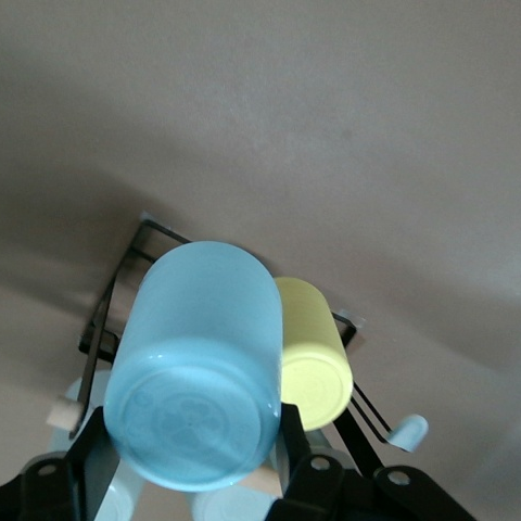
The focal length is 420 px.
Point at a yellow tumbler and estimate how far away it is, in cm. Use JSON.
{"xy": [313, 364], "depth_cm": 24.1}
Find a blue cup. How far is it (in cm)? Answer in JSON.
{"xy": [199, 358], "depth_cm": 12.7}
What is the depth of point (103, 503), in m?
0.229
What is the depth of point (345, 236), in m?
0.384
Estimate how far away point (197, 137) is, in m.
0.333
